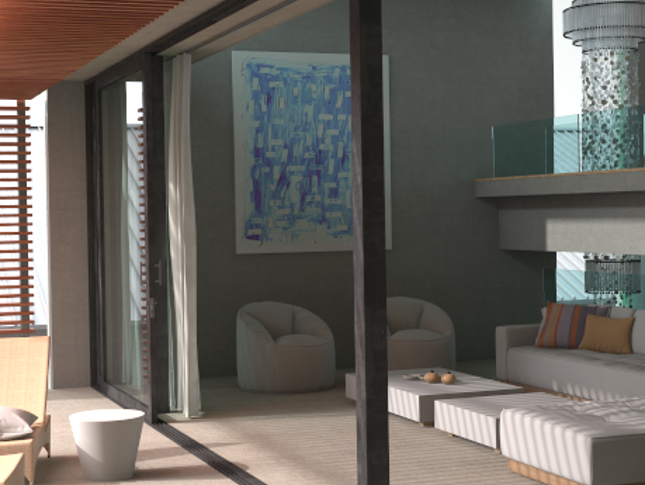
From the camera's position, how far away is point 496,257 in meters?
13.6

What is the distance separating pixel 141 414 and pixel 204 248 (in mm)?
4686

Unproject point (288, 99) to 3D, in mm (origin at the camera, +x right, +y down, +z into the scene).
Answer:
(-347, -1470, 12708)

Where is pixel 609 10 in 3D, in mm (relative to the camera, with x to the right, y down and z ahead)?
(3078, -2493, 13411)

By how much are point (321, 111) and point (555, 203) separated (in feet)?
8.41

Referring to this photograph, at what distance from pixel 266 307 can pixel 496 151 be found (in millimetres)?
3348

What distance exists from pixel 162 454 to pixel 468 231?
231 inches

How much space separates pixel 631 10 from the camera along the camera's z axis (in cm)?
1322

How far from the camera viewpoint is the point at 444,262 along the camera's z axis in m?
13.4

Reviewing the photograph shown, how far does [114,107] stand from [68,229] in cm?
167

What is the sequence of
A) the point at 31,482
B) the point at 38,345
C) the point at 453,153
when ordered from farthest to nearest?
the point at 453,153
the point at 38,345
the point at 31,482

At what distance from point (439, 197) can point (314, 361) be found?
2923mm

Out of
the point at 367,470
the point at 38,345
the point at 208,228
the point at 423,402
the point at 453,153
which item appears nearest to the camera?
the point at 367,470

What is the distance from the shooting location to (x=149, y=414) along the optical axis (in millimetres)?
9752

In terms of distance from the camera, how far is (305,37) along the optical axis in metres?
12.8

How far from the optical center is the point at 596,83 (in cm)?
1399

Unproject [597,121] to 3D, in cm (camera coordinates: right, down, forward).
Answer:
(258, -113, 1170)

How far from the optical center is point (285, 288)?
41.9ft

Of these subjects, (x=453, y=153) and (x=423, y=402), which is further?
(x=453, y=153)

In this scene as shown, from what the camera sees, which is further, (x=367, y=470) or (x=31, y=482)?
(x=31, y=482)

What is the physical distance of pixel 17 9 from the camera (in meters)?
6.66

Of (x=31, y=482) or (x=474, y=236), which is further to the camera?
(x=474, y=236)

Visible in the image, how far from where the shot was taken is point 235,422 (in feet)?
32.0
